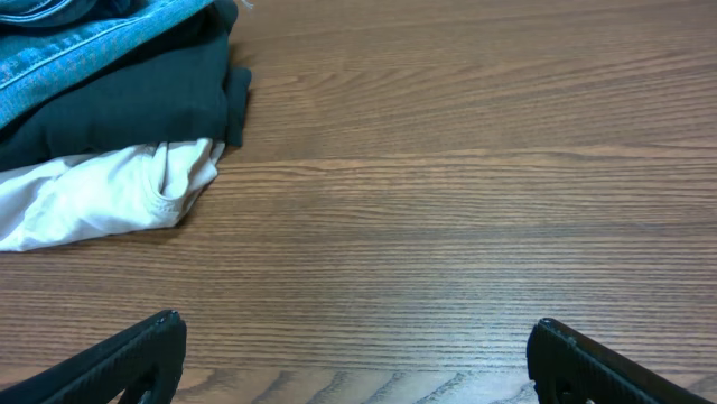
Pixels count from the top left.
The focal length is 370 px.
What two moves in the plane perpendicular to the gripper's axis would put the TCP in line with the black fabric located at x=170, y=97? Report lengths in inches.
left by 5.5 inches; up by 1.0 inches
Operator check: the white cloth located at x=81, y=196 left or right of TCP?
left
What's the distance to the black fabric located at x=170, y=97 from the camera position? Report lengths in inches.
around 10.5 inches
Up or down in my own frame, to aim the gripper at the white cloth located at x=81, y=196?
down
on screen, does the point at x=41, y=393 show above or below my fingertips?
below
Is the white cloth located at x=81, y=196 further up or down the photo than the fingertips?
up
